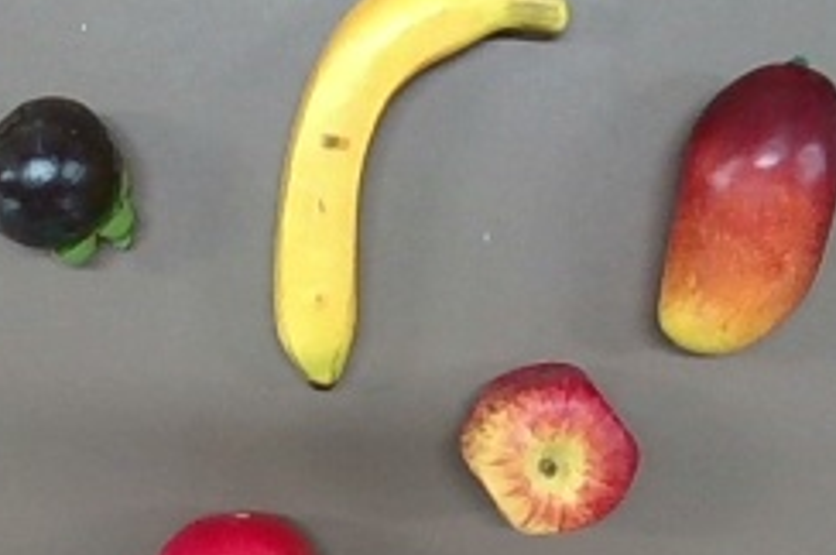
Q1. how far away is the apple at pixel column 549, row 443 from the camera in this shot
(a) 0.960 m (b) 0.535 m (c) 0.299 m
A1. b

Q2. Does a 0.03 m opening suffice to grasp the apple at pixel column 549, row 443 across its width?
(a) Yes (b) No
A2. b

